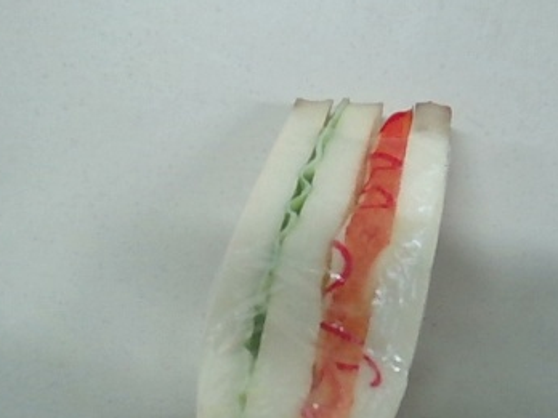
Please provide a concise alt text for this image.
Wrapped white-bread sandwich on a plain pale surface

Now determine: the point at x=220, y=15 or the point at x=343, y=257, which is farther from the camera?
The point at x=220, y=15.

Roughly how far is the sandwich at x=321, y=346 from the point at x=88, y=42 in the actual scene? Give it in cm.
Roughly 14.0 centimeters.

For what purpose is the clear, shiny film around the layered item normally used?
It is normally used to wrap food and keep it fresh.

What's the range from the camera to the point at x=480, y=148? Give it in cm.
Roughly 20.3 centimeters.

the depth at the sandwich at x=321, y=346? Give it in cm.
Roughly 12.8 centimeters.

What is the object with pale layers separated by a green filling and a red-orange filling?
A sandwich

